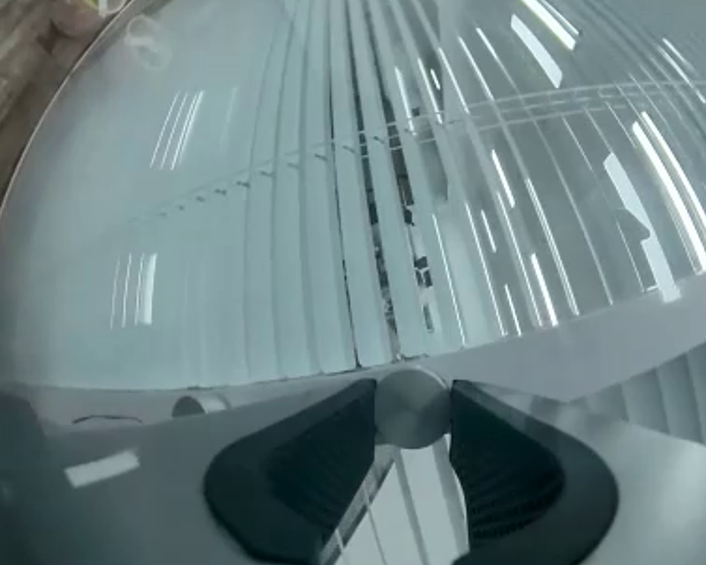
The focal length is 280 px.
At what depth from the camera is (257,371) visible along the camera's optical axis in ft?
0.554

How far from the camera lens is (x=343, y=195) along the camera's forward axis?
0.182 meters

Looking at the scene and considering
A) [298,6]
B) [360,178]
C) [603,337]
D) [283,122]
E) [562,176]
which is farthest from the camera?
[298,6]

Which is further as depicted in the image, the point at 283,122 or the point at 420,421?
the point at 283,122

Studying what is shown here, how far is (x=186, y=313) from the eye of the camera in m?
0.203

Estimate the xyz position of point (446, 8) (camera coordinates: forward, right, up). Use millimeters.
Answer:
(203, 81, 283)

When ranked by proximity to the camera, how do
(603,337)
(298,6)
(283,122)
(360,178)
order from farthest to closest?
(298,6), (283,122), (360,178), (603,337)

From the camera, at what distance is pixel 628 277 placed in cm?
10.6

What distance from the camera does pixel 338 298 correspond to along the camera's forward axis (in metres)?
0.164

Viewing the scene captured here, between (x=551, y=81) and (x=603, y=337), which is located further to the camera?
(x=551, y=81)

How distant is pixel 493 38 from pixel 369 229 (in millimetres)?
212

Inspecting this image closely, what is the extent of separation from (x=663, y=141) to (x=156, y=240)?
410 mm

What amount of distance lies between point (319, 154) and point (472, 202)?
0.386ft

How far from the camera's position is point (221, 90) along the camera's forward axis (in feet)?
0.898

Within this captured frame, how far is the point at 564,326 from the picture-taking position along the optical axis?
0.095m

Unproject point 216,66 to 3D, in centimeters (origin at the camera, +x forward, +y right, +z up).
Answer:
(30.0, -18.9, 26.6)

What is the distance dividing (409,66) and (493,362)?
23.4cm

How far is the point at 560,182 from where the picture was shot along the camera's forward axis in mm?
132

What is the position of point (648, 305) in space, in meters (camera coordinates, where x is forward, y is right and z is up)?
(0.081, 0.124, -0.014)

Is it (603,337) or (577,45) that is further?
(577,45)

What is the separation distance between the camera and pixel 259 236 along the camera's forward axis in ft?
0.646

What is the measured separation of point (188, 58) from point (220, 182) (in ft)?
1.021

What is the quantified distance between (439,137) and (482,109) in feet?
0.132
